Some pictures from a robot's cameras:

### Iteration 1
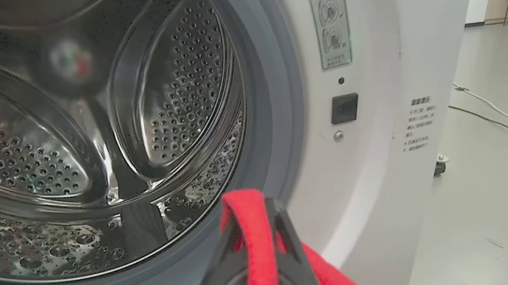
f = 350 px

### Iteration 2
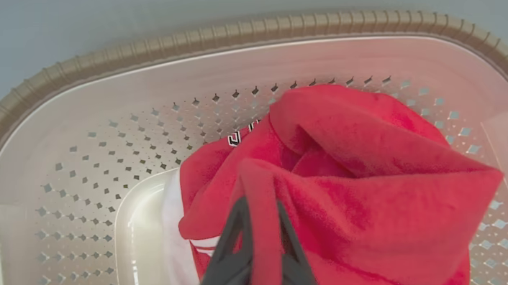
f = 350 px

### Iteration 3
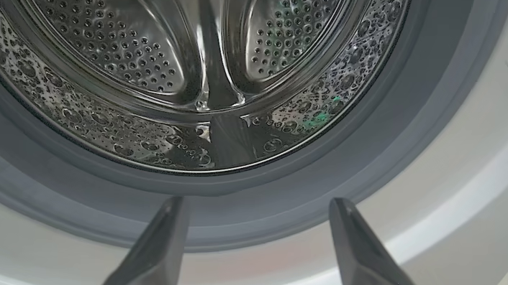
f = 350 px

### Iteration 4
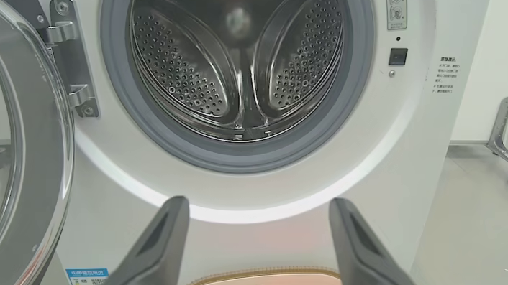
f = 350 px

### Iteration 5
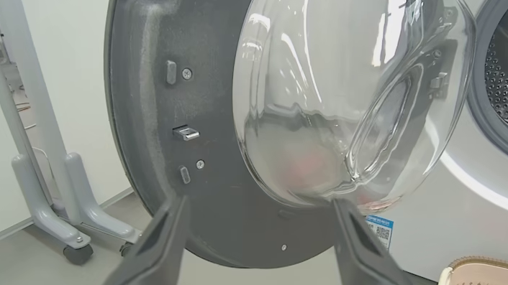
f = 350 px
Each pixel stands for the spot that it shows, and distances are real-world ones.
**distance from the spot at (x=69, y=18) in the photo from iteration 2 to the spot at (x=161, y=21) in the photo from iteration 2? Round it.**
0.04 metres

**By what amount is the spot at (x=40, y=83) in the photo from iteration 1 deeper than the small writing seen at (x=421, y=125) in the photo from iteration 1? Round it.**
0.21 metres

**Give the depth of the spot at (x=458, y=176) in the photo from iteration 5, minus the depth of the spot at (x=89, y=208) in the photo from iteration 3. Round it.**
0.32 metres

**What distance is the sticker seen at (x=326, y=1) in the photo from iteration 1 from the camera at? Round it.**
0.21 metres

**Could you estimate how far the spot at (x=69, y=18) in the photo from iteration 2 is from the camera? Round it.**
0.17 metres

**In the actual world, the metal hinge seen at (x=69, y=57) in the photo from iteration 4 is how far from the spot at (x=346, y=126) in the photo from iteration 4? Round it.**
0.35 metres

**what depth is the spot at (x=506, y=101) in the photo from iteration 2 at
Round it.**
0.18 metres

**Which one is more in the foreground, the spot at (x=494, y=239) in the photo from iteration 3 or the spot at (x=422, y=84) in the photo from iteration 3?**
the spot at (x=422, y=84) in the photo from iteration 3

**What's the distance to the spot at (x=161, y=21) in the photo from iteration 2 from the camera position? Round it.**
0.19 metres

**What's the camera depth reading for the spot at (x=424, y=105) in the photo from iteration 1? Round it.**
0.25 metres

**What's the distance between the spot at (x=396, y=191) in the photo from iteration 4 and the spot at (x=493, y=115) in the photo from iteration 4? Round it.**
0.86 metres

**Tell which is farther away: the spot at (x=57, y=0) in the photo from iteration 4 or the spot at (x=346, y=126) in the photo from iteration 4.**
the spot at (x=346, y=126) in the photo from iteration 4

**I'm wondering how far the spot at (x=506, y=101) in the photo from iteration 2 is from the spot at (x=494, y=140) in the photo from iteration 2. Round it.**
0.02 metres

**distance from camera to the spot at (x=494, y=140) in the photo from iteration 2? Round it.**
0.19 metres

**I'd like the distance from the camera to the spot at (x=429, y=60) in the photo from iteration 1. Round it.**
0.24 metres

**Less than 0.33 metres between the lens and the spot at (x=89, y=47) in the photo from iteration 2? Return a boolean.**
true

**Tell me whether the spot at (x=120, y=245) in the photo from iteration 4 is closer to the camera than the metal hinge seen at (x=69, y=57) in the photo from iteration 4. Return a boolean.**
false

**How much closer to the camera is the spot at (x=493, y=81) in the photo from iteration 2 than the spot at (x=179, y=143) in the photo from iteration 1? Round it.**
0.41 metres

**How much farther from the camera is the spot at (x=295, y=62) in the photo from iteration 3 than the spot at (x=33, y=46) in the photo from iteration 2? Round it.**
0.38 metres

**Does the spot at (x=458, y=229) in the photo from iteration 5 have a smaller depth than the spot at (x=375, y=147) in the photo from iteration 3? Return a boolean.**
false

